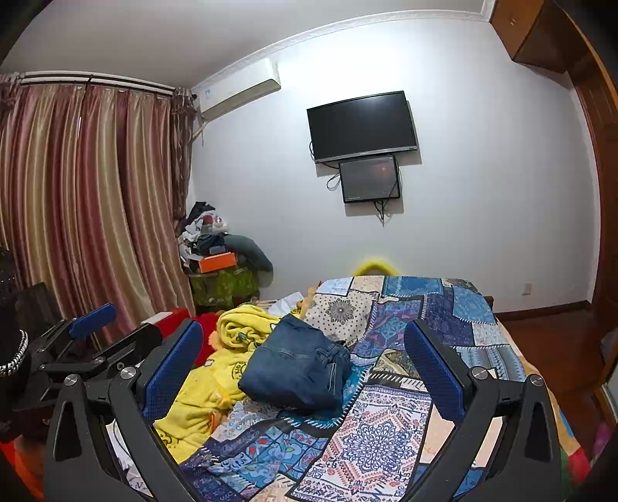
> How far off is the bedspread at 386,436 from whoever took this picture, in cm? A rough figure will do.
Roughly 31 centimetres.
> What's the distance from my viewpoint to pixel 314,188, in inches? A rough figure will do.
It's 66 inches away.
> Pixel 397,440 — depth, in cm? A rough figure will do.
The depth is 29 centimetres.
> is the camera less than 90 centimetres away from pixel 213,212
No
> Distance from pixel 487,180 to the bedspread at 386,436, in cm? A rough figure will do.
Around 159 centimetres.
